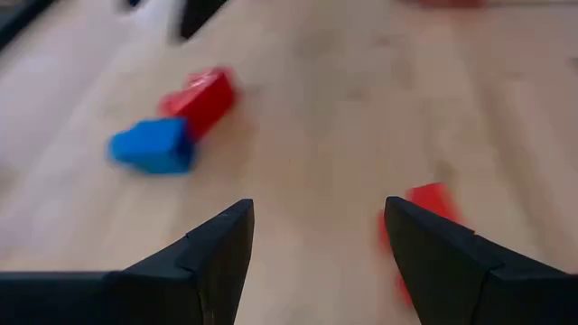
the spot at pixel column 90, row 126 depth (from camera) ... 27.6 cm
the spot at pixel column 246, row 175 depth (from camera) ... 22.7 cm
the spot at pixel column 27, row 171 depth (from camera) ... 25.0 cm
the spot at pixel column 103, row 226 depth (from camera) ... 21.3 cm
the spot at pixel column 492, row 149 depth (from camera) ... 21.9 cm
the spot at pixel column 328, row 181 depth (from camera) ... 21.7 cm
